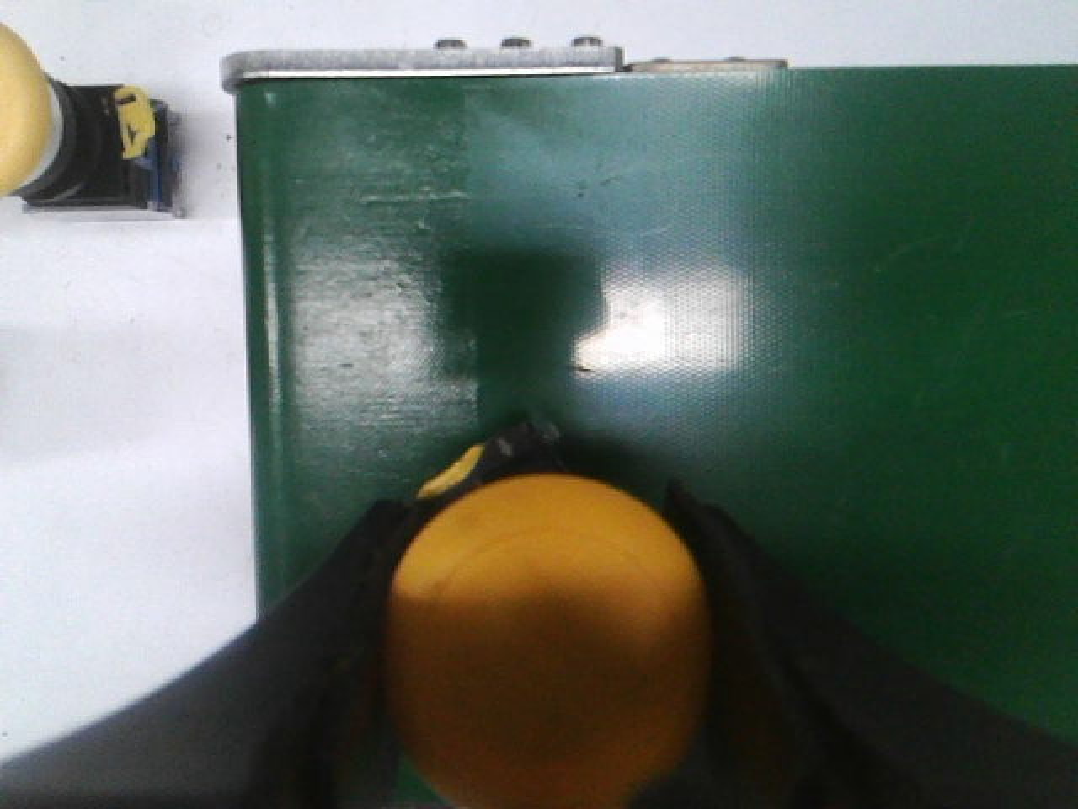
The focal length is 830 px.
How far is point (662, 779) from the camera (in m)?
0.100
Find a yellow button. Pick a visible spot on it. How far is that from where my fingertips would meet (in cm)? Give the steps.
Where the fingertips would meet: at (537, 606), depth: about 11.6 cm
Yellow button: at (548, 631), depth: about 9.5 cm
Forward = object depth - fingertip depth = 9.5 - 11.6 = -2.1 cm
Right of the fingertips: about 0.1 cm
Down from the fingertips: about -0.3 cm
Straight-line distance = sqrt(forward^2 + right^2 + down^2) = sqrt((-2.1)^2 + 0.1^2 + (-0.3)^2) = 2.1 cm
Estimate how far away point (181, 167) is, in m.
0.232
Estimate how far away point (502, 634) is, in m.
0.094
